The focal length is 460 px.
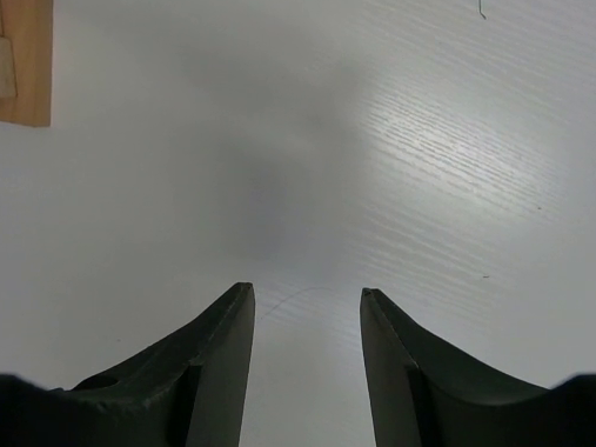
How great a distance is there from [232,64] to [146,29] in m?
0.05

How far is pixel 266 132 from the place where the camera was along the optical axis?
255mm

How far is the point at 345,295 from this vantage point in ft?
0.90

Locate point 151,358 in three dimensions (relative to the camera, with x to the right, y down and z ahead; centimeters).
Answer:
(-2.8, 2.6, 8.8)

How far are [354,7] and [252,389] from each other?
23.2cm

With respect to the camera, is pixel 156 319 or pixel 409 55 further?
pixel 156 319

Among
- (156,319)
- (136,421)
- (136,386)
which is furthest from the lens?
(156,319)

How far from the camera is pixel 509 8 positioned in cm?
23.0

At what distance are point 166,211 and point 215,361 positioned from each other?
0.19 metres

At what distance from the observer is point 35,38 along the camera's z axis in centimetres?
24.4

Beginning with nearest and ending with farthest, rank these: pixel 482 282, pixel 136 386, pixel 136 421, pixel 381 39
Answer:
1. pixel 136 421
2. pixel 136 386
3. pixel 381 39
4. pixel 482 282

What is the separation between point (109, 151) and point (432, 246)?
19.1 centimetres

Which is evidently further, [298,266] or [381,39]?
[298,266]

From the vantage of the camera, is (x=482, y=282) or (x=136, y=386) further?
(x=482, y=282)

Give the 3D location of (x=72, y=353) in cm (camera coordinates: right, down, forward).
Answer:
(-14.6, 8.4, 30.0)

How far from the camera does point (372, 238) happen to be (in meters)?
0.26

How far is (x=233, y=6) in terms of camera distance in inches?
9.50

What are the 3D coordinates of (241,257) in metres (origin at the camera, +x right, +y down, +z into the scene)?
(-0.033, 0.020, 0.274)

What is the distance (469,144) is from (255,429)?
0.731ft

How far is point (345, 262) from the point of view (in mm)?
269

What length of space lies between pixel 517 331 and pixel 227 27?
0.24 m

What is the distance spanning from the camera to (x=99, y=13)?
24.8 centimetres

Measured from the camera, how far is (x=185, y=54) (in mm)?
249
